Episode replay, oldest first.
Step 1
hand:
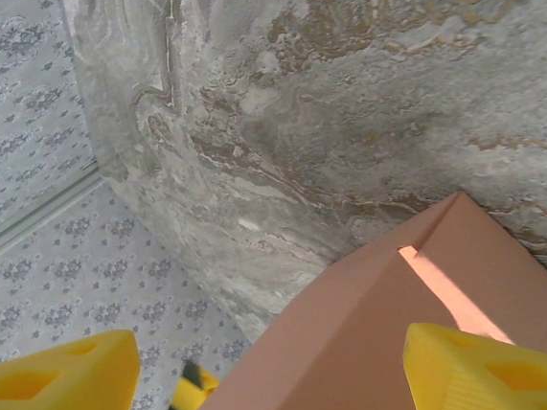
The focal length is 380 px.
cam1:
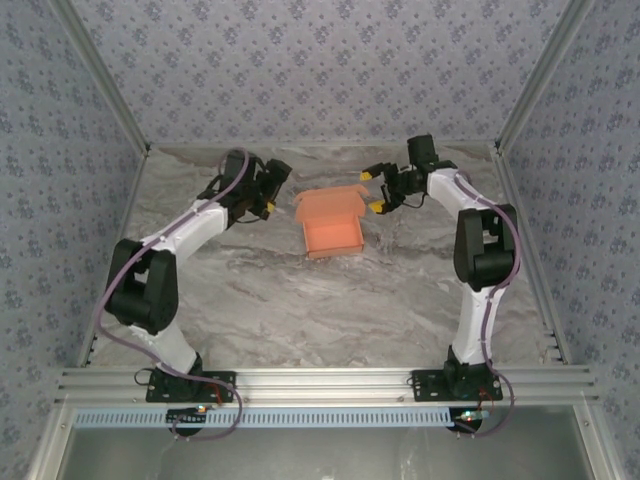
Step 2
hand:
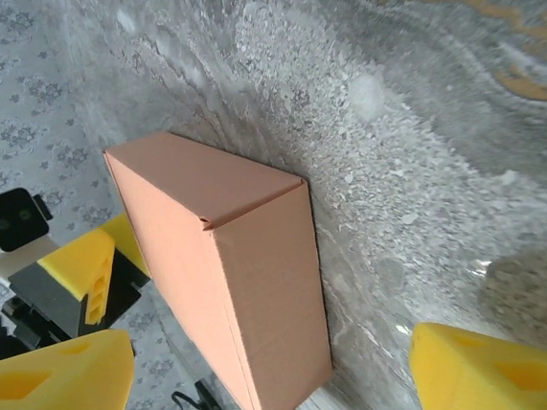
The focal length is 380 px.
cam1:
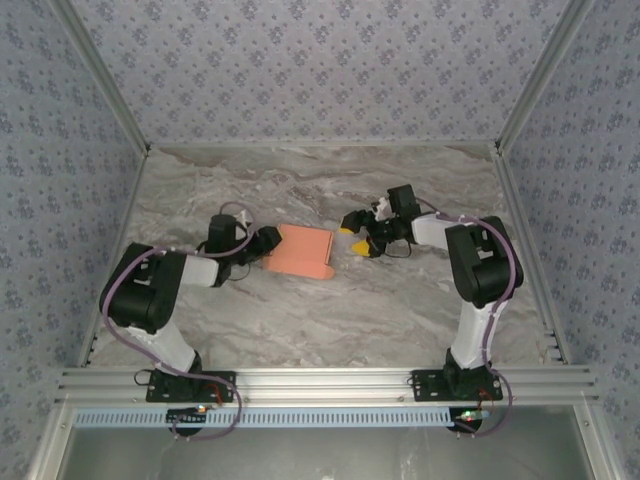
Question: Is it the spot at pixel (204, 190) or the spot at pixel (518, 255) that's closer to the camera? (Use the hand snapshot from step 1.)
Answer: Pretty sure it's the spot at pixel (518, 255).

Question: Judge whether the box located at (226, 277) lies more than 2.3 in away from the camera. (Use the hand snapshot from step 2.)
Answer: yes

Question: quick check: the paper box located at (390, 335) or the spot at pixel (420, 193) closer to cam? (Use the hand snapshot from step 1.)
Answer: The paper box located at (390, 335) is nearer.

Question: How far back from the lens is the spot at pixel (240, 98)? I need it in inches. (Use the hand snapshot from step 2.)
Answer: The camera is 6.0 in from the spot at pixel (240, 98).

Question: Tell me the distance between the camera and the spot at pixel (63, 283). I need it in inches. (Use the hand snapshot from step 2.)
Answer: It's about 8.5 in away.

